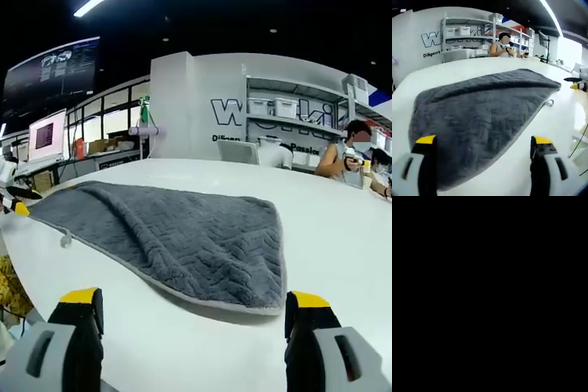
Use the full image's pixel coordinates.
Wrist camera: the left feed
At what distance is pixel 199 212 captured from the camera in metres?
0.342

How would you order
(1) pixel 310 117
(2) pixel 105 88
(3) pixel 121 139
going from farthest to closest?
(2) pixel 105 88
(3) pixel 121 139
(1) pixel 310 117

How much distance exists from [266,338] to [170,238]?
0.618 ft

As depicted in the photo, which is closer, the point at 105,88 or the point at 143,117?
the point at 143,117

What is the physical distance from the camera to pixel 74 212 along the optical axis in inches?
13.38

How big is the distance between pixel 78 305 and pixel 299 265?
255mm

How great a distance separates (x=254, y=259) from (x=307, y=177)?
2.760ft

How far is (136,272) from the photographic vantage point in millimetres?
189

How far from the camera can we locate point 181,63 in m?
2.278

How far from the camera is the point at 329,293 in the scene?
138 millimetres

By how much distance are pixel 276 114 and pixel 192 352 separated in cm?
222.2

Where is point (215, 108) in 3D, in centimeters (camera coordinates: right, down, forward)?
(31.6, -146.3, 257.7)

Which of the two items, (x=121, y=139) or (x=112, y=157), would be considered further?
(x=121, y=139)

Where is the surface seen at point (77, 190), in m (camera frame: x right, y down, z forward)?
(-0.404, -0.027, 0.485)

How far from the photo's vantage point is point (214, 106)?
257.2 centimetres

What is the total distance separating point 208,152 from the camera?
2.849 meters

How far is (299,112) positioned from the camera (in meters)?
2.144
